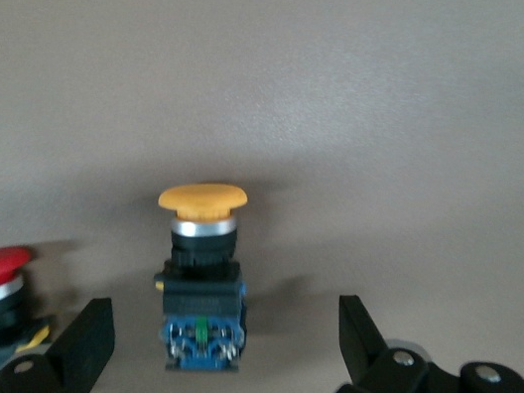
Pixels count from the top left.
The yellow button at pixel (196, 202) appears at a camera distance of 17 centimeters.
